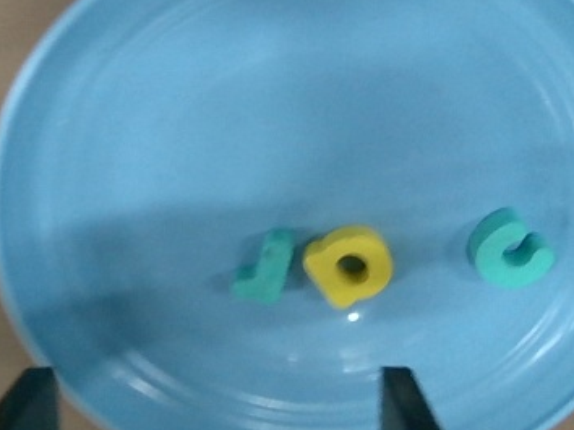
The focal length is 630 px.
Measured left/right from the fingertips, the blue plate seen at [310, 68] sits 2.5 centimetres to the right.
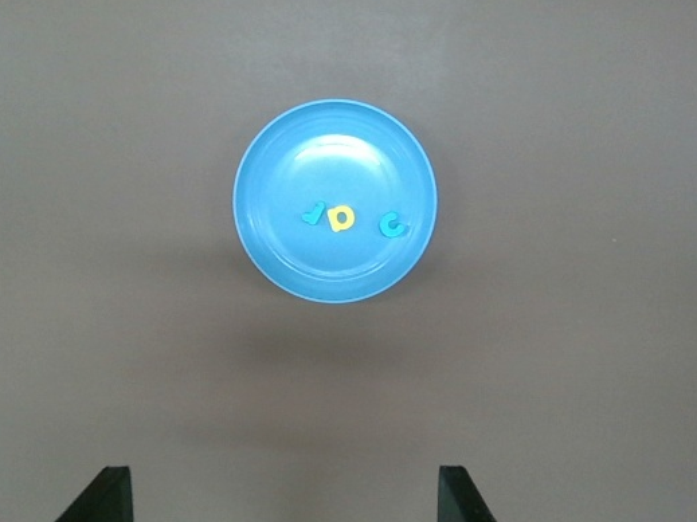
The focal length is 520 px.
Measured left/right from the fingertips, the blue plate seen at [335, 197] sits 2.5 centimetres to the right.
